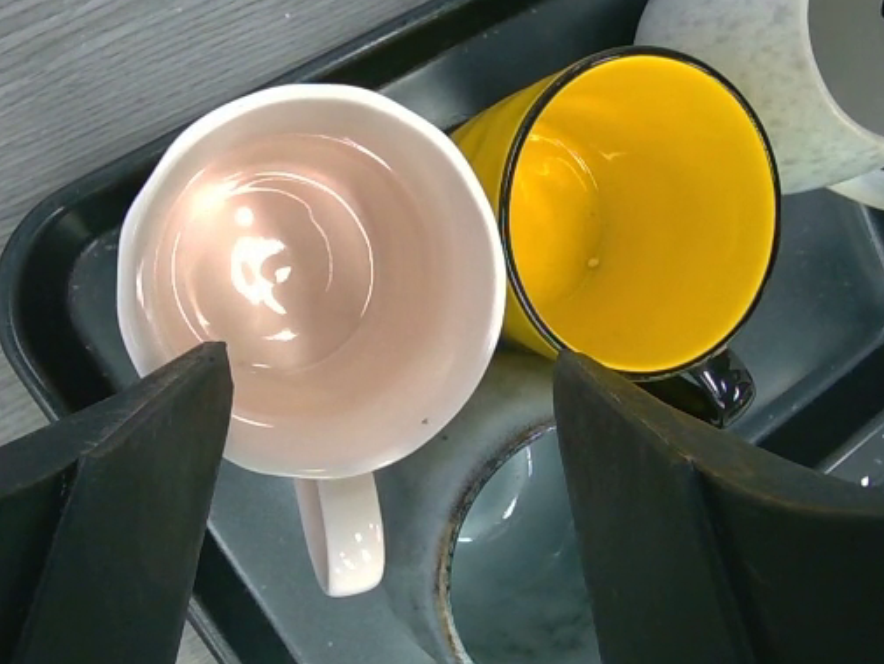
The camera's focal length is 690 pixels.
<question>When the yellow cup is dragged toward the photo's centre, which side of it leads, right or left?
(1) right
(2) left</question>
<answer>2</answer>
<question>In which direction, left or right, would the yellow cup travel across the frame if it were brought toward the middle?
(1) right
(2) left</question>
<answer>2</answer>
